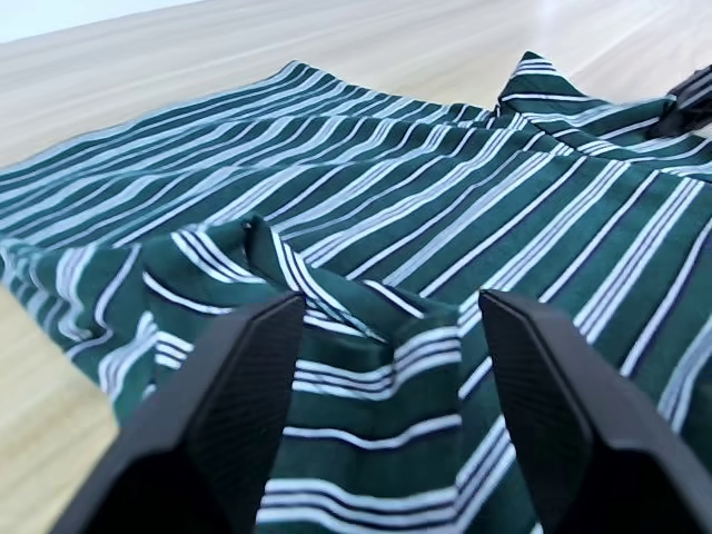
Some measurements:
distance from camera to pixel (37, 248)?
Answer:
~16.8 centimetres.
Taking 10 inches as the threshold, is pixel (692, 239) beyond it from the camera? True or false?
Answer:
False.
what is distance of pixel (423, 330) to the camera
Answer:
~12.9 centimetres.
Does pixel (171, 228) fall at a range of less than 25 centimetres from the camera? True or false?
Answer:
True.
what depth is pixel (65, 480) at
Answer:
~11.4 centimetres.
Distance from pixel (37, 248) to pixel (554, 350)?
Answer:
~22.8 centimetres.
